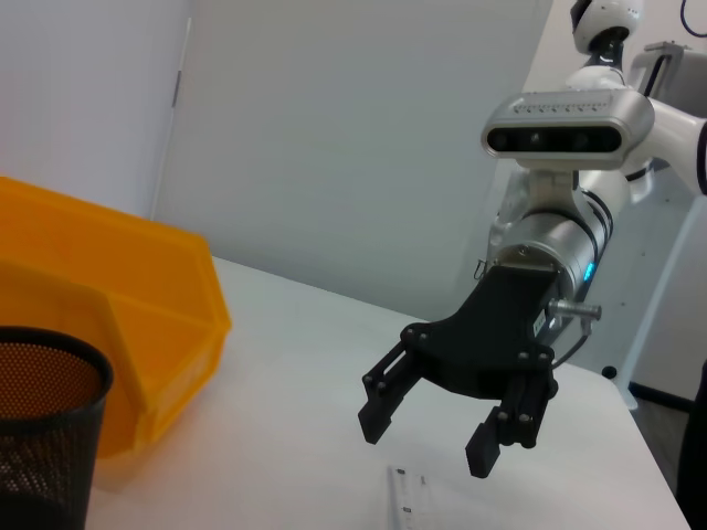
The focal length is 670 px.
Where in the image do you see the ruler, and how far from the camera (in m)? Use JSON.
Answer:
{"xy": [407, 502], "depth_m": 0.447}

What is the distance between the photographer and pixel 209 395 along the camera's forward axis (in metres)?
0.521

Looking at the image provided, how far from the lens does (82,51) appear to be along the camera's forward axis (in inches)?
24.23

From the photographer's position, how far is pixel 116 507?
38.3 centimetres

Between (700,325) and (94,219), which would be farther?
(700,325)

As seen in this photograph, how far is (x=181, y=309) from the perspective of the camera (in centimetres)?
49.5

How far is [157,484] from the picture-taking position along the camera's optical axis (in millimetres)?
409

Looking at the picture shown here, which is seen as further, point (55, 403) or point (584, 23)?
point (584, 23)

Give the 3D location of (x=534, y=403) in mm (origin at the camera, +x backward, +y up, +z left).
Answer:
(-336, -68, -93)

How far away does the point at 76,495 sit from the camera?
12.08 inches

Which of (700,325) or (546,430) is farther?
(700,325)

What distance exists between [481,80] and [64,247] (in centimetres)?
51.7

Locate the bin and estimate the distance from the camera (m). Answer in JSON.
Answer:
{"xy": [111, 319], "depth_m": 0.360}

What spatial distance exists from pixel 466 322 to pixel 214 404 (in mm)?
219

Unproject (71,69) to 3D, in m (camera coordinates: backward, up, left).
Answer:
(-0.606, 0.178, 0.245)

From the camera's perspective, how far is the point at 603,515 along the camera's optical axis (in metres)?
0.503

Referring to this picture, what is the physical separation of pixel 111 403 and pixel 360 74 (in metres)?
0.554

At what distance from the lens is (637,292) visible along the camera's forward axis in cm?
204.8

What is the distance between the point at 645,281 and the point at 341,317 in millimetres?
1574
